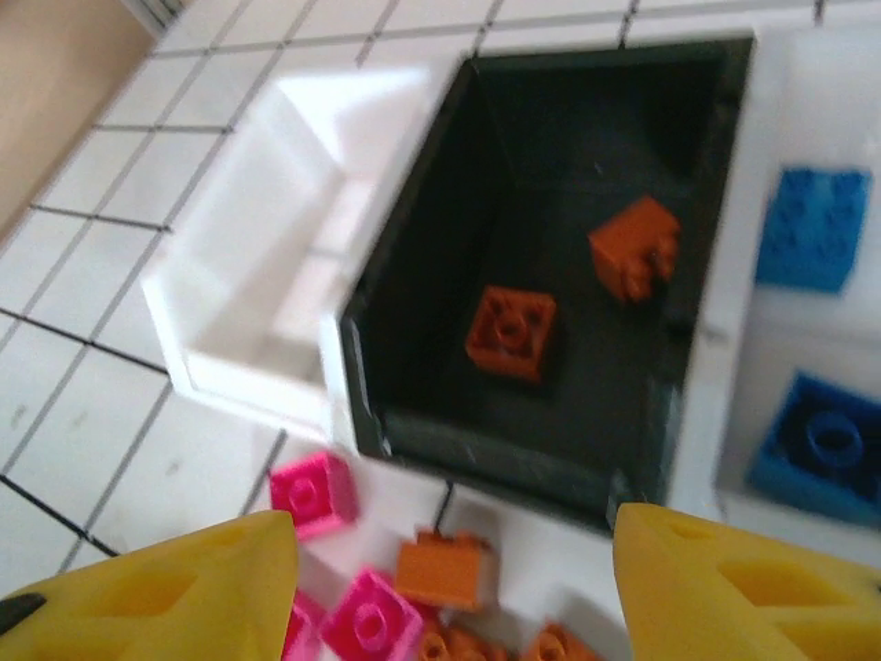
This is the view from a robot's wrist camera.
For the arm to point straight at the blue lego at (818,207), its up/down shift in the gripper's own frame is 0.023 m up.
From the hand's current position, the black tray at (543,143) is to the right.
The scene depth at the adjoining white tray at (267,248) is 0.313 m.
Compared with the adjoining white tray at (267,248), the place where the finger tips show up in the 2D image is lower.
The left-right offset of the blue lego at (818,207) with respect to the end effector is 0.147 m to the right.
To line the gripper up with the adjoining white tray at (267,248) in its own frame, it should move 0.102 m to the left and 0.022 m down.
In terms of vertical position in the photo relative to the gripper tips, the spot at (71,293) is further up.
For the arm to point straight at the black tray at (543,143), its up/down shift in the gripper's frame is 0.038 m up.
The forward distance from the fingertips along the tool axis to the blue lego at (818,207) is 0.146 m.
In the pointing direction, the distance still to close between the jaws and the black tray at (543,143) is 0.211 m.
